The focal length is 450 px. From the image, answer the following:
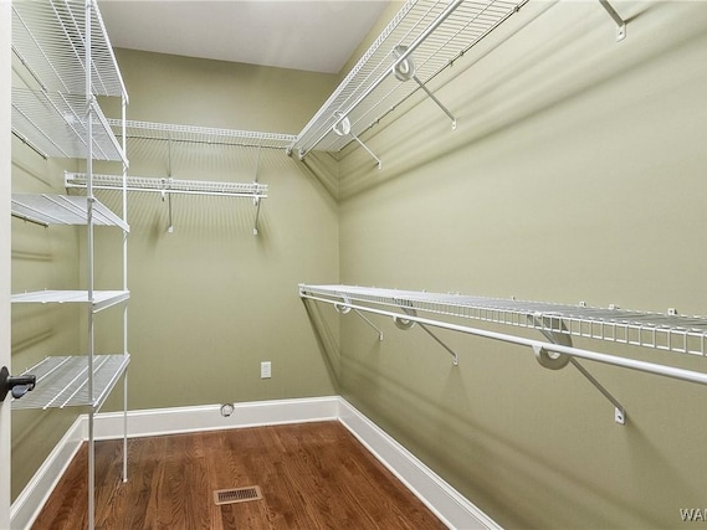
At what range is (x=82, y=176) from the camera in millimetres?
2482

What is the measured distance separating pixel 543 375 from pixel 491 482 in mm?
499

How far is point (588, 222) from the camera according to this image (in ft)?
3.96

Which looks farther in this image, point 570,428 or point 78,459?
point 78,459

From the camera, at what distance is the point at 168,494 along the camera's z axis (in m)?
2.02

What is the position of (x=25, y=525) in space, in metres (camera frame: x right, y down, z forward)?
(-1.32, 1.05, 1.75)

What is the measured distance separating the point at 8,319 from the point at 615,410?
1.32m

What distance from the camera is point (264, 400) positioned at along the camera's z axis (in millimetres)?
2970

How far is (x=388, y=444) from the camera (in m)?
2.34

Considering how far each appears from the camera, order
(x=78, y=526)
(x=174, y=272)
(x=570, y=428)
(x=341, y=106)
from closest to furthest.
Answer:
(x=570, y=428)
(x=78, y=526)
(x=341, y=106)
(x=174, y=272)

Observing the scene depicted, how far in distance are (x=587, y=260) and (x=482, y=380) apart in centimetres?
63

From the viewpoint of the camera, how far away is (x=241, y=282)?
9.68 feet

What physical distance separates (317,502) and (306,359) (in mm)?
1172

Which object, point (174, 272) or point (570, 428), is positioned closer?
point (570, 428)

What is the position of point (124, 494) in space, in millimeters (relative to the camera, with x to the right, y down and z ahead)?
(-1052, 1057, 2018)

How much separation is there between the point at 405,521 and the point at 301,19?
100 inches

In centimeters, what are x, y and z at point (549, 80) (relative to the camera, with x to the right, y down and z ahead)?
(57, -54, 132)

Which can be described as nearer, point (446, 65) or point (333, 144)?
point (446, 65)

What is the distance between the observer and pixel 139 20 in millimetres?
2425

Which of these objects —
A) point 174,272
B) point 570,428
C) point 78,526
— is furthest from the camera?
point 174,272

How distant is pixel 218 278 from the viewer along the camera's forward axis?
114 inches

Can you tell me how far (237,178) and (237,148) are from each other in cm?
20

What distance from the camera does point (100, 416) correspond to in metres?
2.64
